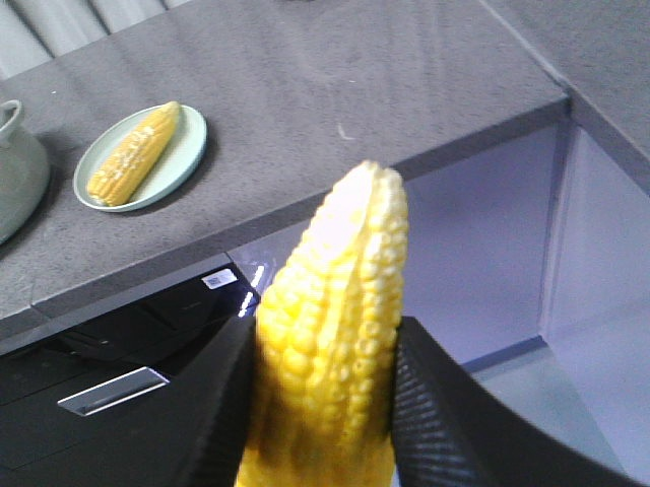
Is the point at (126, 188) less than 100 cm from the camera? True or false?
True.
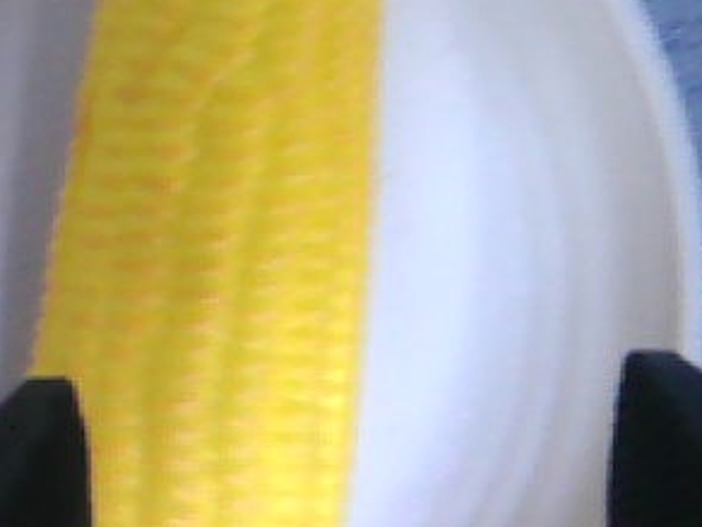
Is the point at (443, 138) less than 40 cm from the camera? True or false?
True.
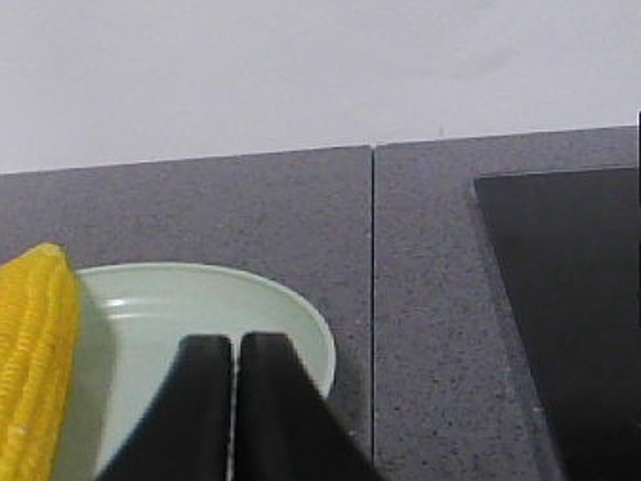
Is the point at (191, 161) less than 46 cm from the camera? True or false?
False.
